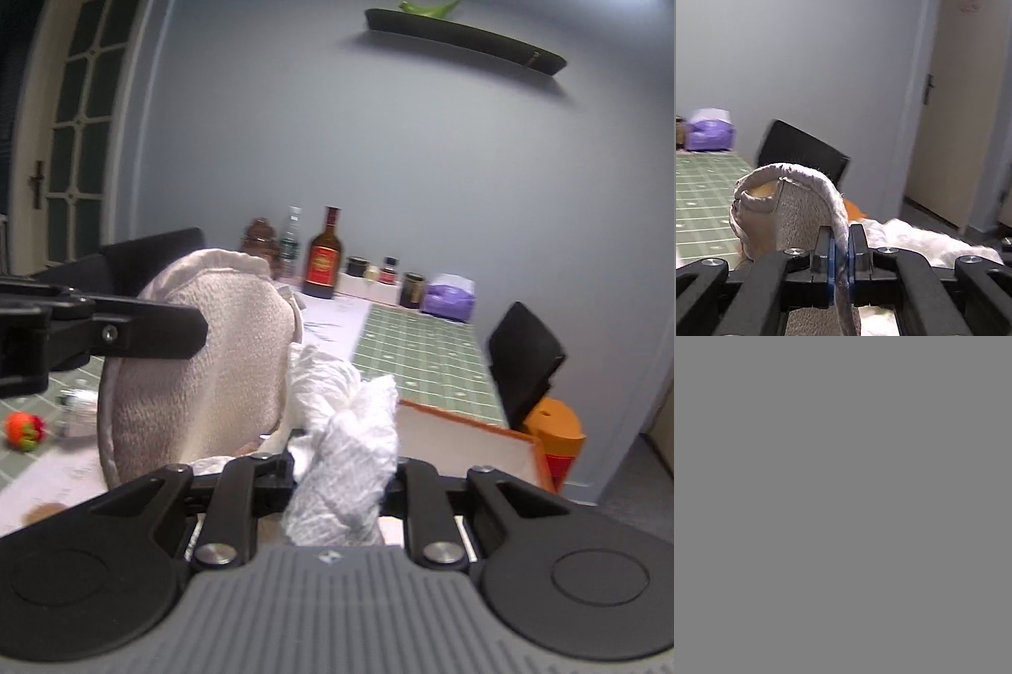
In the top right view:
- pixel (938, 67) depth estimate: 278 centimeters.
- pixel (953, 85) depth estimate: 266 centimeters.
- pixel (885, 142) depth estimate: 165 centimeters.
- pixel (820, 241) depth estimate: 13 centimeters.
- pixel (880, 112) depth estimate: 158 centimeters.
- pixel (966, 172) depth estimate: 258 centimeters.
